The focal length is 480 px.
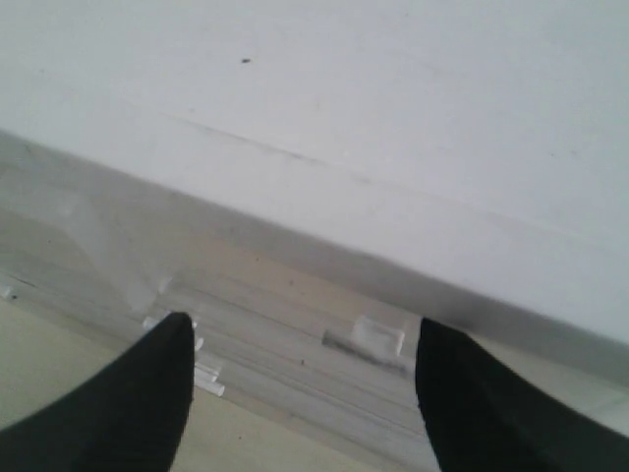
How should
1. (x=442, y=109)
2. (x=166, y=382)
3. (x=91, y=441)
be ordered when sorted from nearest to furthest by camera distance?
(x=91, y=441)
(x=166, y=382)
(x=442, y=109)

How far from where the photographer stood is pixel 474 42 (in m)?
0.14

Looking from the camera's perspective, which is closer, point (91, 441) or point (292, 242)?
point (91, 441)

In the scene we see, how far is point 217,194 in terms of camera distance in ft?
0.37

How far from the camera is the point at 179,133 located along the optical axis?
0.407 feet

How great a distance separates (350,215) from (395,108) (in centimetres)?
3.7

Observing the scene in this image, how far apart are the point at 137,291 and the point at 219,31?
12.2cm

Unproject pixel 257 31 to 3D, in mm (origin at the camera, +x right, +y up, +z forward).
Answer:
(-17, 56, 148)

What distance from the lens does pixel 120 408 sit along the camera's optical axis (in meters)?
0.07

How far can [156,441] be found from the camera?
9.2 cm

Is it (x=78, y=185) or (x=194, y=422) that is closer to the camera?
(x=78, y=185)

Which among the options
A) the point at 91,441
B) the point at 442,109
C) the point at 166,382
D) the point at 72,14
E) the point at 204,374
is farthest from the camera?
the point at 204,374

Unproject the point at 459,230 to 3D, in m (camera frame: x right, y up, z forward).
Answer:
(0.031, -0.003, 0.104)

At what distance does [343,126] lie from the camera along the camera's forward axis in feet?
0.41

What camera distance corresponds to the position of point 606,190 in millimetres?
110

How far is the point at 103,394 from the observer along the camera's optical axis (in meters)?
0.08

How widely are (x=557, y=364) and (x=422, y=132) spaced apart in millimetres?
61

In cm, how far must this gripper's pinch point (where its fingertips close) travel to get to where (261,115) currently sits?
6.0

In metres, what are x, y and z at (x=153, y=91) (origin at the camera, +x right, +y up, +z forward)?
(-0.044, 0.034, 0.134)

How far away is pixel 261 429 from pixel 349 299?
200mm

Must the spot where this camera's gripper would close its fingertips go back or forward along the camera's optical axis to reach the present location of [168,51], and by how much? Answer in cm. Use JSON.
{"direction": "forward", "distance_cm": 2.4}

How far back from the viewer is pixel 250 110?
129 millimetres

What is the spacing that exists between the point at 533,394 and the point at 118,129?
4.34 inches

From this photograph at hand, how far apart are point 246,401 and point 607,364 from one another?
0.25 meters

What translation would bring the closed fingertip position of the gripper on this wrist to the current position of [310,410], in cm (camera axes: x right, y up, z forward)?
(-0.1, -7.7, 15.2)

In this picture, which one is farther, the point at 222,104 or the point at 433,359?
the point at 222,104

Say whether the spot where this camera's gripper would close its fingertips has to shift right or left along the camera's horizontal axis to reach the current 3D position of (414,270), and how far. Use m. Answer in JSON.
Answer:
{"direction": "right", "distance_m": 0.022}
